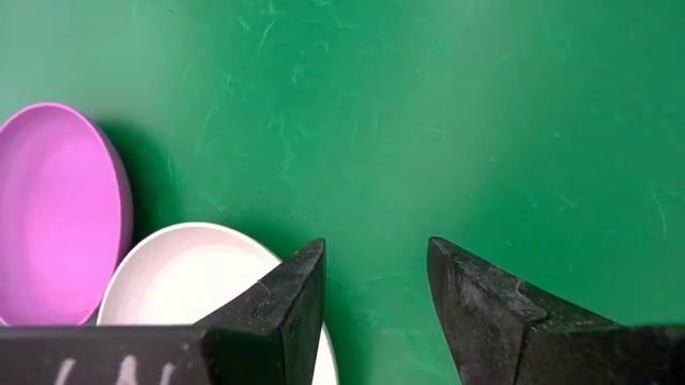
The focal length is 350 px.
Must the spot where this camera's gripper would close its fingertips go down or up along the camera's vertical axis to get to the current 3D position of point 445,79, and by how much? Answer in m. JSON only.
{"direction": "up", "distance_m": 0.086}

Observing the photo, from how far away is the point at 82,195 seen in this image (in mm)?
297

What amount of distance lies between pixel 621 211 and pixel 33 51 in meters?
0.489

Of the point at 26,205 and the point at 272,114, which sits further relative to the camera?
the point at 26,205

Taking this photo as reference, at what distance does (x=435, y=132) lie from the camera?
0.657 feet

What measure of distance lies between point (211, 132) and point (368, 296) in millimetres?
163

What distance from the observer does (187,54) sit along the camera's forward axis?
26.6cm

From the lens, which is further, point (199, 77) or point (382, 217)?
point (199, 77)

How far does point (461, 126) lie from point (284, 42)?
13.3cm

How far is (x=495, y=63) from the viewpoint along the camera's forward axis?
19.0 cm

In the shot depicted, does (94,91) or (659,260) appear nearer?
(659,260)

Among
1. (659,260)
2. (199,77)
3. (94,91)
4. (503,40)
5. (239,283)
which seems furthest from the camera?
(94,91)

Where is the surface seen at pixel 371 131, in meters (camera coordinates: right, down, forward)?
(0.016, -0.040, 0.213)

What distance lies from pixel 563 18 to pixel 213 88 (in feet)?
0.741

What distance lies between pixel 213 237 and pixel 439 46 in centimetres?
18.2

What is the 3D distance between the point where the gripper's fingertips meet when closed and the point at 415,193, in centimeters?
10.1

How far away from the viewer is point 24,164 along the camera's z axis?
31.0 centimetres

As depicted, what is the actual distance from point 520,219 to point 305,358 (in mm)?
149

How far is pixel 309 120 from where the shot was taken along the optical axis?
0.228 metres

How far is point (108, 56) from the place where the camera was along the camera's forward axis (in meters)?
0.297

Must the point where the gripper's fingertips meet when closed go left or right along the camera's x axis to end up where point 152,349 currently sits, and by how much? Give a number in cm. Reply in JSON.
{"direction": "left", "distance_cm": 3.0}

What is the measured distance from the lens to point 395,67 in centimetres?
21.0

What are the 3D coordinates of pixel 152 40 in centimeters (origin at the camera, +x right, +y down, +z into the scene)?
(-15.7, -12.7, 28.0)

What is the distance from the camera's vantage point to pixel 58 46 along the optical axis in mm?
320

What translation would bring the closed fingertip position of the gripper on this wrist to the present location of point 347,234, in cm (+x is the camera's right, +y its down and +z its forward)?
(-0.9, 0.5, 10.7)

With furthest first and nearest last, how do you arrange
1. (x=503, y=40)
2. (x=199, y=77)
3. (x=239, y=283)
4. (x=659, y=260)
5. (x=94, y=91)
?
(x=94, y=91), (x=199, y=77), (x=239, y=283), (x=503, y=40), (x=659, y=260)

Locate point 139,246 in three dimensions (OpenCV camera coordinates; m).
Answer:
(-0.134, 0.033, 0.224)
